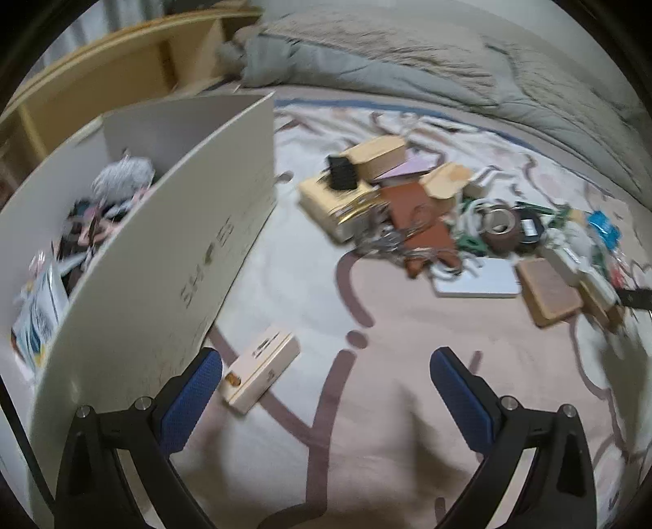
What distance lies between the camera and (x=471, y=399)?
6.8cm

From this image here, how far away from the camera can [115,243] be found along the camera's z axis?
0.065m

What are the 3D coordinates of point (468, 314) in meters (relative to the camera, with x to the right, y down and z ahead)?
(0.107, 0.026, 0.163)

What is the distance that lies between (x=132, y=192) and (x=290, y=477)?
0.302 metres

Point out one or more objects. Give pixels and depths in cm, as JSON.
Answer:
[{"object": "brown wallet", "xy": [424, 228], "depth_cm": 19.6}, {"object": "tape roll", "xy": [499, 230], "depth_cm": 18.2}, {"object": "white shoe box", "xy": [171, 261], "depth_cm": 10.2}, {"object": "small cream box", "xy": [261, 368], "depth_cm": 12.9}]

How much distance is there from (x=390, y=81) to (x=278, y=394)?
692 mm

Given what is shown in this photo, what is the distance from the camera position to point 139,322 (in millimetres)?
86

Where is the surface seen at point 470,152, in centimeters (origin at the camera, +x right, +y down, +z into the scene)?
(21.0, -18.0, 27.9)

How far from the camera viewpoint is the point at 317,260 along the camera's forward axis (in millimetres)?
197

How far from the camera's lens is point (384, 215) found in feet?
0.684

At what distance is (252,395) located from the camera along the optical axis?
0.418 feet

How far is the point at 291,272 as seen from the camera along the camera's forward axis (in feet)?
0.627

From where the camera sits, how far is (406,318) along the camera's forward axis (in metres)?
0.165

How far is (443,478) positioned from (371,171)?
0.262m

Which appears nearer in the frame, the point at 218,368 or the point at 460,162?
the point at 218,368

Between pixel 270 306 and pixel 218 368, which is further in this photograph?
pixel 270 306

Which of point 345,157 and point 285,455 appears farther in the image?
point 345,157

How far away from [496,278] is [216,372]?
0.689 feet
